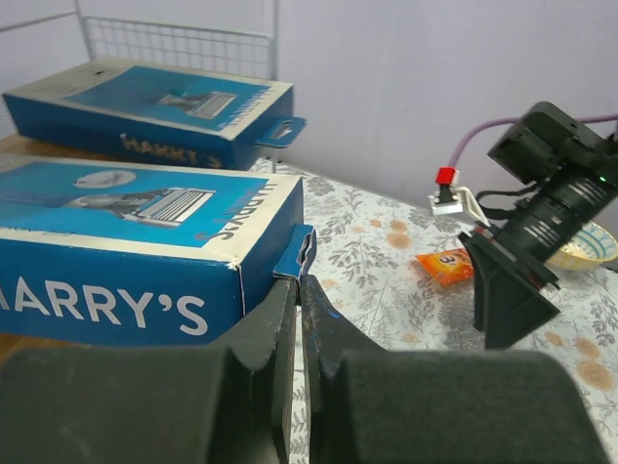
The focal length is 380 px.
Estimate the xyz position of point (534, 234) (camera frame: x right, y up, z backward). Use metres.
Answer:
(0.224, -0.003, -0.382)

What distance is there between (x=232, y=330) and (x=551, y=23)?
2.120 feet

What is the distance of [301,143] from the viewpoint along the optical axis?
812 mm

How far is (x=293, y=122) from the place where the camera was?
293 mm

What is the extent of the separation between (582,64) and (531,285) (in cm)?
38.4

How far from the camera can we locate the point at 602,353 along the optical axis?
1.590 ft

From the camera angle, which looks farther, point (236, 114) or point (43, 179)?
point (236, 114)

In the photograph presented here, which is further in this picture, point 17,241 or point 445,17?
point 445,17

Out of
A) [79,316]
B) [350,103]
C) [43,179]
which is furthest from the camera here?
[350,103]

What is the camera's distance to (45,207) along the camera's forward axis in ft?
0.477

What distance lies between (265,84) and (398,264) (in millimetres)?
364

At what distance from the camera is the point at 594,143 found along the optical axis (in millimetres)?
358

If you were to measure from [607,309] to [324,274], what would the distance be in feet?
1.331

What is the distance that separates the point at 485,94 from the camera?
0.612 meters

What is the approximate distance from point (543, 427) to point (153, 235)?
11.7cm

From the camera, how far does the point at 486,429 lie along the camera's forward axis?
0.029m

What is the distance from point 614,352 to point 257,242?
1.855 ft

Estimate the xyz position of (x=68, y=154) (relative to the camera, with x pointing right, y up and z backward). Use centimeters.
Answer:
(-17.6, 5.6, -27.5)

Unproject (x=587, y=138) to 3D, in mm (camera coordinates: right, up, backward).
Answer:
(260, 88, -359)

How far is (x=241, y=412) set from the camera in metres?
0.041

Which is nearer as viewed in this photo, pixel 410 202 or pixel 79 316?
pixel 79 316

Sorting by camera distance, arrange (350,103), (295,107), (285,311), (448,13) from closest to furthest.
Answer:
(285,311) → (448,13) → (350,103) → (295,107)

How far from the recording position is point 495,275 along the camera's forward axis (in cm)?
36.6
